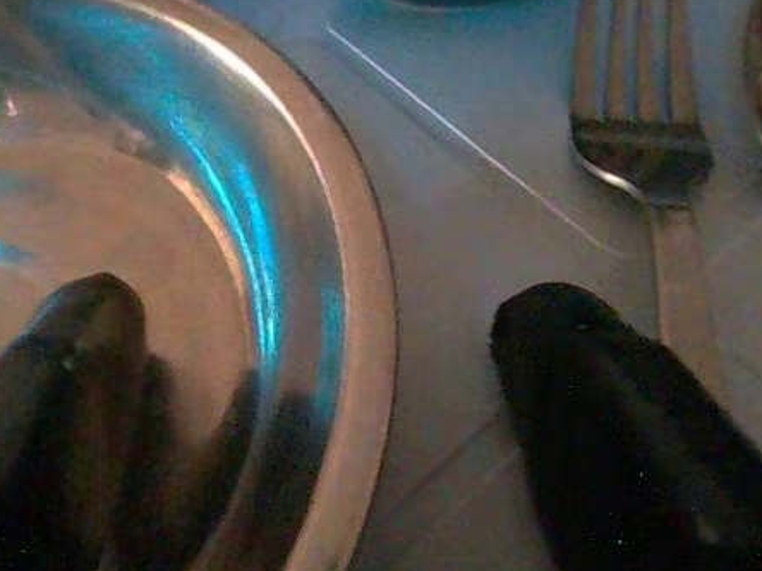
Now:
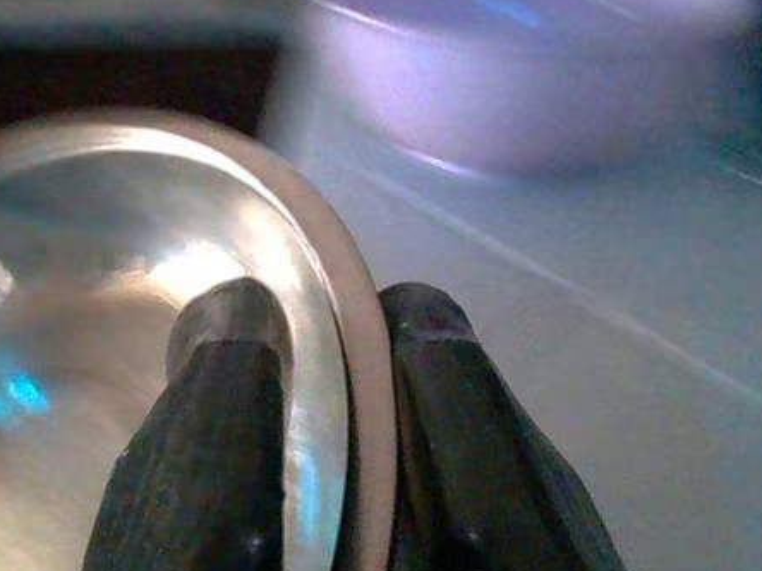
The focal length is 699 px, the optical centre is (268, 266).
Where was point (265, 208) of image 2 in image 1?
moved
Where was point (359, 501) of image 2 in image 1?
moved
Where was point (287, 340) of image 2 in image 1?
moved
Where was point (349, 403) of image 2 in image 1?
moved
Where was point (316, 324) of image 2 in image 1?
moved
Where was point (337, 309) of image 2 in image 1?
moved
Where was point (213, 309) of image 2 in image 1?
moved
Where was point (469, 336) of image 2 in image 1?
on the gripper
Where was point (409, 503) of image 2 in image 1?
on the gripper
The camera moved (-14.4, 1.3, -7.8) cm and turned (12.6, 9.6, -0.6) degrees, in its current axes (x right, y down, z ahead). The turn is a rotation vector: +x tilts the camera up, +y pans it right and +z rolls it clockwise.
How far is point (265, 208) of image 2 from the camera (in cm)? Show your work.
In image 1: it moved, so can't triangulate
Depth ≈ 11.8 cm
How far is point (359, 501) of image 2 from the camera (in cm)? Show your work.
In image 1: it moved, so can't triangulate
Depth ≈ 7.3 cm
